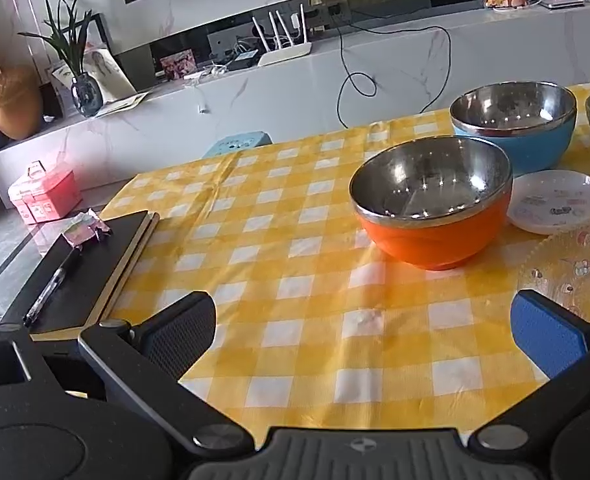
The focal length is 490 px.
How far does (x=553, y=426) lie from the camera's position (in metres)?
0.061

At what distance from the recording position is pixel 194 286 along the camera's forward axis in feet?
1.398

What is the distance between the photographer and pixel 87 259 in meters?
0.482

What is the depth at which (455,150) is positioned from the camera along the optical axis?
0.366 metres

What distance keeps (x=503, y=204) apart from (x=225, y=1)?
1634 millimetres

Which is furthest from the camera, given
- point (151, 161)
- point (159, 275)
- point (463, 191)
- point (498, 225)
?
point (151, 161)

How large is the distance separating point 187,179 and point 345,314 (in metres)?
0.370

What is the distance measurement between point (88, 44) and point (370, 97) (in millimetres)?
1187

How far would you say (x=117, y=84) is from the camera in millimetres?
1786

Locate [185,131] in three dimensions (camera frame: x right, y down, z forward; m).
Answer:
(-0.405, -0.383, 1.698)

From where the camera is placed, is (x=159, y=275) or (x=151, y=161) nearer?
(x=159, y=275)

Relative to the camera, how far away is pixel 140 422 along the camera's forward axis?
6.7 centimetres

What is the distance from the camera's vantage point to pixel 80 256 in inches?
19.48

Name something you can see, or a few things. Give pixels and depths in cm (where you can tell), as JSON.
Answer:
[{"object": "yellow checked table", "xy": [295, 254], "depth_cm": 42.5}, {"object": "small white plate", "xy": [556, 200], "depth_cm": 36.0}, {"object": "pen", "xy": [45, 295], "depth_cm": 43.1}, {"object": "orange bowl", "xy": [432, 202]}, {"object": "blue bowl", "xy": [516, 124]}]

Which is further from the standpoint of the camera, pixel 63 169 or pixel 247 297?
pixel 63 169

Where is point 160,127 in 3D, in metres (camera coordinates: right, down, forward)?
(-0.504, -0.401, 1.708)

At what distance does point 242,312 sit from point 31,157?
1.930 meters

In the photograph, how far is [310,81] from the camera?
1524 millimetres
